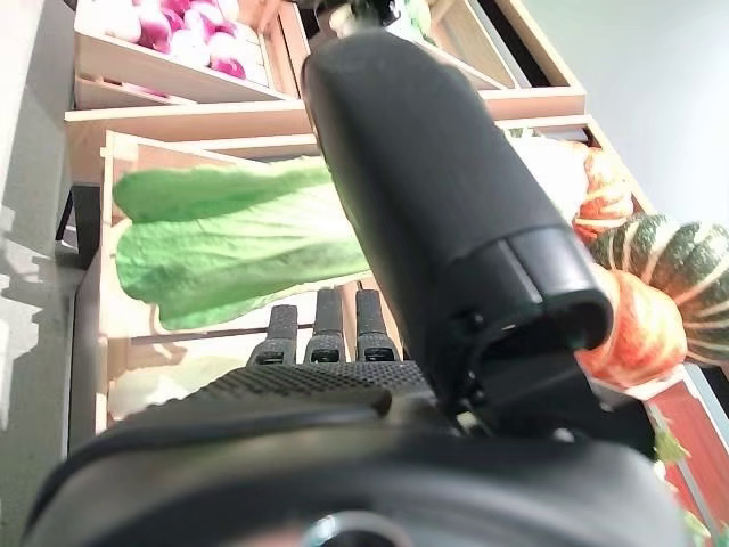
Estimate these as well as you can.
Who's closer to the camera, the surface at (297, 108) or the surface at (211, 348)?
surface at (211, 348)
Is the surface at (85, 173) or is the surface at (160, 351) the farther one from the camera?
surface at (85, 173)
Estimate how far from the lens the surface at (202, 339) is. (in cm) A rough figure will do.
47
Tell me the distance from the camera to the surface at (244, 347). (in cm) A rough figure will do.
50
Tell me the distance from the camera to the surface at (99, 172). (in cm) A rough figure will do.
53
